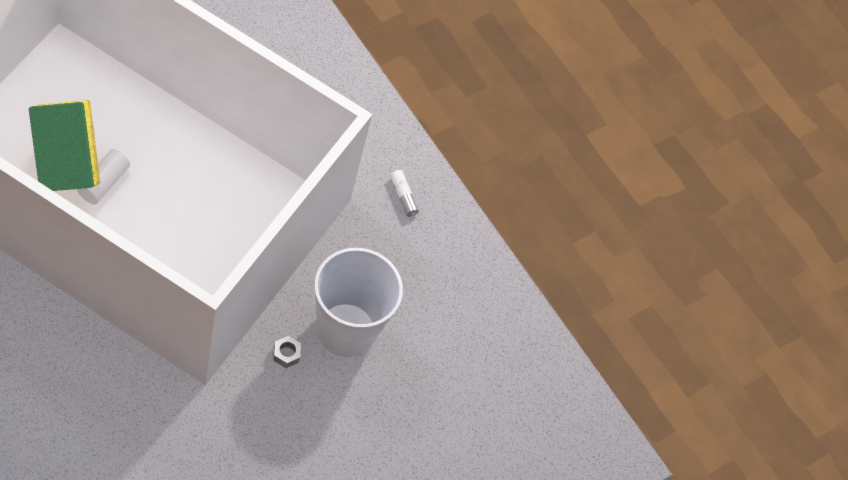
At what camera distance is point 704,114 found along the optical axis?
3.07 m

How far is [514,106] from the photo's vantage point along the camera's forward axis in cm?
301.4

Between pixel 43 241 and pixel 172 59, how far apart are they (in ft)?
0.83

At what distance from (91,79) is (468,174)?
1182 mm

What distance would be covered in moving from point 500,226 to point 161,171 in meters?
1.17

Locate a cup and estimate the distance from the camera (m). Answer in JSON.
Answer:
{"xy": [355, 299], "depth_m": 1.747}

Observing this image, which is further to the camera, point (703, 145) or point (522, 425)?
point (703, 145)

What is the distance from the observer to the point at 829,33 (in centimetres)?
320.6

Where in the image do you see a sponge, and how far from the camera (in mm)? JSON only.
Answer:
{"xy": [64, 145], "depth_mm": 1712}

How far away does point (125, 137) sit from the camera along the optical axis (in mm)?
1807

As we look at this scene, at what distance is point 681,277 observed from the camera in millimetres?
2906

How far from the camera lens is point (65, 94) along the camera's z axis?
1819mm

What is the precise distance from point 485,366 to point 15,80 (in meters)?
0.58

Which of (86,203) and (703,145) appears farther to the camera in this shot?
(703,145)

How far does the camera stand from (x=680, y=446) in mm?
2758

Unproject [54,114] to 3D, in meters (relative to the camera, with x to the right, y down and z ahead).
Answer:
(-0.364, -0.124, 1.708)

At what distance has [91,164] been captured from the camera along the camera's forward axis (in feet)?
5.63

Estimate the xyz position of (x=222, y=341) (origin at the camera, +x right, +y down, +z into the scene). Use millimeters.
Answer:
(-191, 96, 1648)

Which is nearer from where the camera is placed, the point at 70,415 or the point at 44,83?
the point at 70,415
